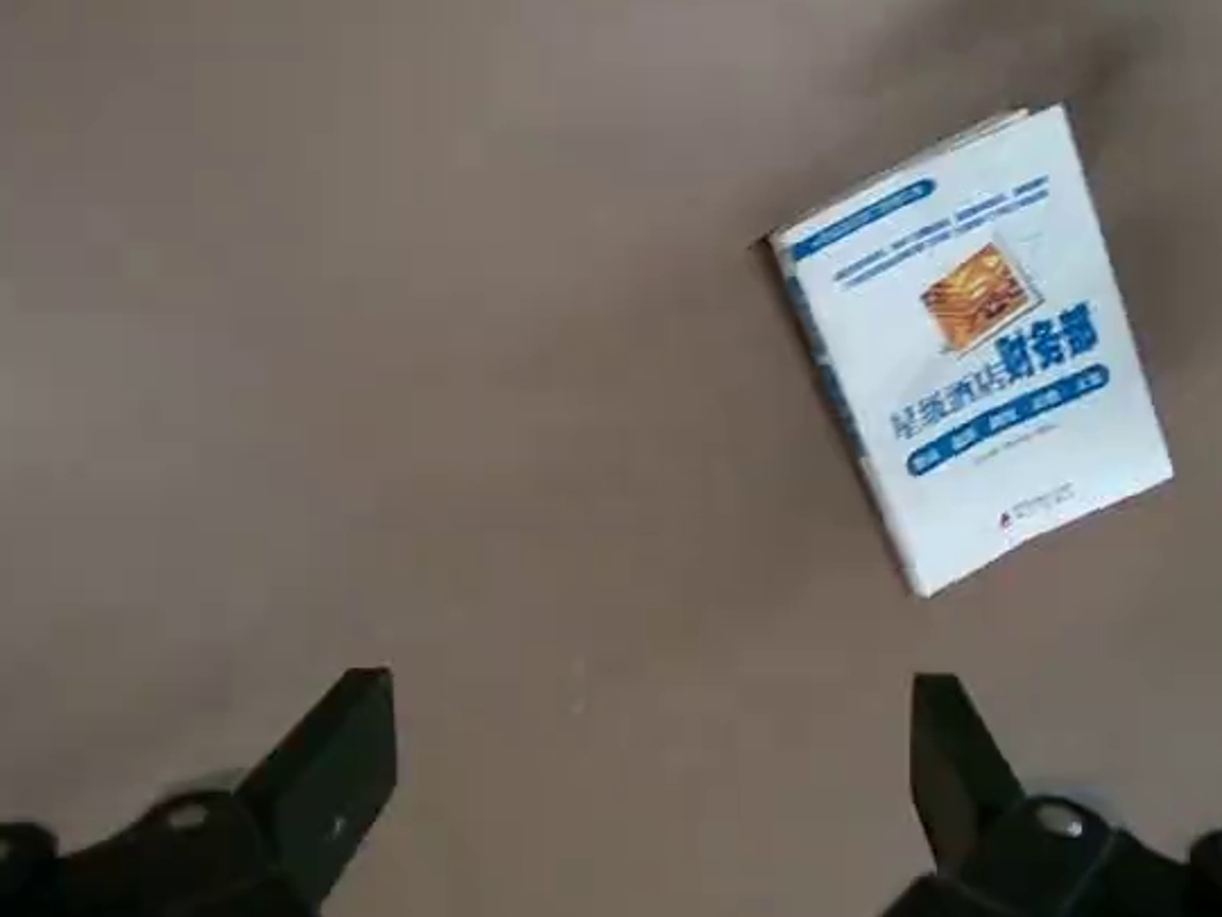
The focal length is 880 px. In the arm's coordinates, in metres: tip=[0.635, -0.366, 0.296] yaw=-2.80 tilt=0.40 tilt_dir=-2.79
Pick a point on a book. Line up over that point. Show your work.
Book: pixel (956, 290)
Where the gripper would land: (463, 435)
Error right in the picture ~ 0.266 m
Error up in the picture ~ 0.069 m
Picture right, in the arm's axes = (cos(yaw), sin(yaw)) = (cos(-2.80), sin(-2.80)) = (-0.942, -0.335)
Picture up, in the arm's axes = (-sin(yaw), cos(yaw)) = (0.335, -0.942)
Move = error right * picture right + error up * picture up = 0.266 * (-0.942, -0.335) + 0.069 * (0.335, -0.942) = (-0.227, -0.154) m
New position = tip + move = (0.635, -0.366) + (-0.227, -0.154) = (0.408, -0.520) m
Length of the move = sqrt((-0.227)**2 + (-0.154)**2) = 0.274 m
Lined up before moving (within 0.02 m)? 0.274 >= 0.02, so no
